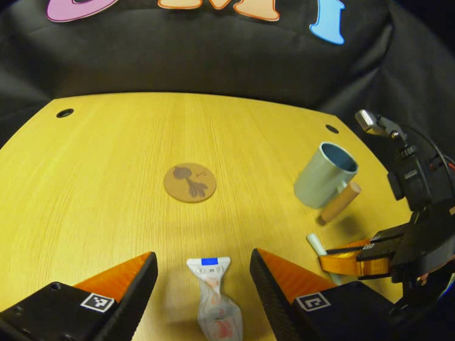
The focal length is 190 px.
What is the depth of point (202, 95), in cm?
57.1
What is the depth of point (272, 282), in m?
0.094
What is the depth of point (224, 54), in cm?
46.4
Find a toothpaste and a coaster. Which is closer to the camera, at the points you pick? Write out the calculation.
Toothpaste: at (216, 307), depth ≈ 15.2 cm
Coaster: at (190, 183), depth ≈ 29.1 cm
Compare the depths: 15.2 < 29.1
Closer: toothpaste
